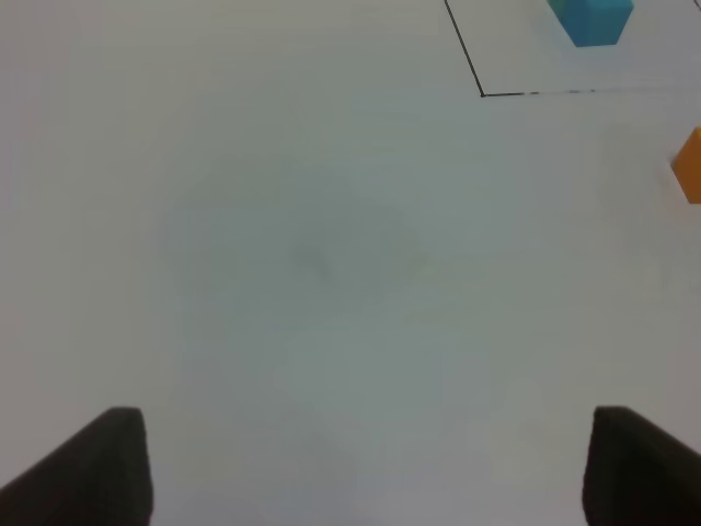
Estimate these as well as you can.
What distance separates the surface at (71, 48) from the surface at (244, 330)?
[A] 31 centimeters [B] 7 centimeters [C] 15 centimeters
[A] 31 centimeters

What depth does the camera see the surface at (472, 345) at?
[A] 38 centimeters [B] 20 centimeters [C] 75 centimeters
[A] 38 centimeters

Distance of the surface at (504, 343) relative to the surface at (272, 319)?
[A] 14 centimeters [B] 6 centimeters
[A] 14 centimeters

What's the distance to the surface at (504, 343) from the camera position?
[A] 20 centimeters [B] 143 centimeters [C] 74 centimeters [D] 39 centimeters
[D] 39 centimeters

